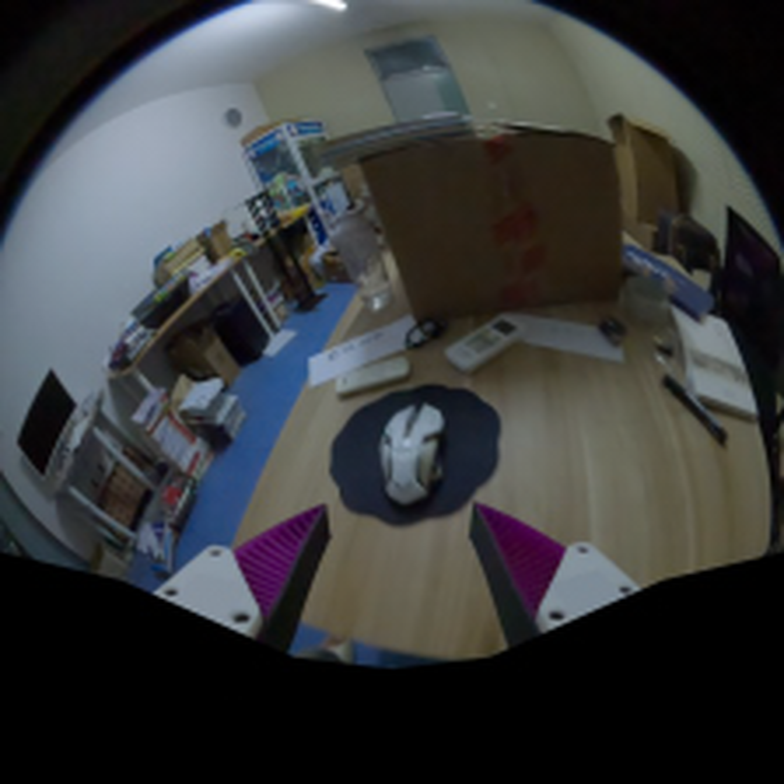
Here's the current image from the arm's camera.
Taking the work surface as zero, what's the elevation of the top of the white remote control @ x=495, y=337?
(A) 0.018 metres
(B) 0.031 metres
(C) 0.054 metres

(A)

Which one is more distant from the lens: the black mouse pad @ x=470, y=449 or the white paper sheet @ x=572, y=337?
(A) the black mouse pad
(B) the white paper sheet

(B)

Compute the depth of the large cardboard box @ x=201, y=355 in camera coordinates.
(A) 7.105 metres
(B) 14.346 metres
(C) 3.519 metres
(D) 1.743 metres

(D)

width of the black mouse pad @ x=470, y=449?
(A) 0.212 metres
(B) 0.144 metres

(A)

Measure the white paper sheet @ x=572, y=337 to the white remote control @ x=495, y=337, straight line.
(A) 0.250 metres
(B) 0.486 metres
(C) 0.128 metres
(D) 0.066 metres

(C)

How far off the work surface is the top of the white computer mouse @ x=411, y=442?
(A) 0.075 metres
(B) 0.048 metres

(B)

